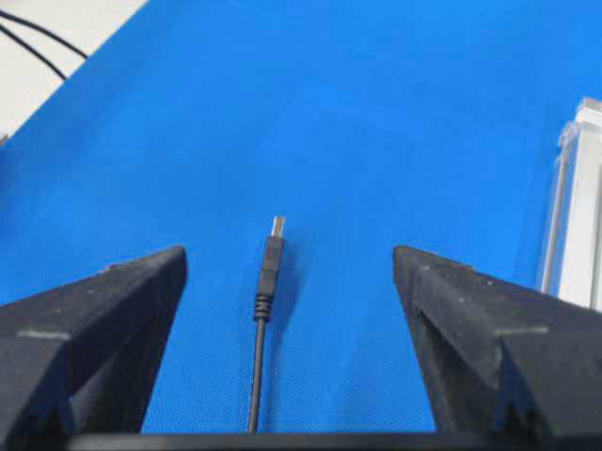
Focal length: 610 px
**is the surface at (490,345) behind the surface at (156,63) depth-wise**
nope

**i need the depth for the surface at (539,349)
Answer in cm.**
About 8.2cm from the camera.

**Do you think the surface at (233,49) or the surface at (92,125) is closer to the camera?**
The surface at (92,125) is nearer.

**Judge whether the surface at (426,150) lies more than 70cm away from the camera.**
nope

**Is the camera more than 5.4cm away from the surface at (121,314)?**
yep

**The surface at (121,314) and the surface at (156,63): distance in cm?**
About 24.1cm apart.

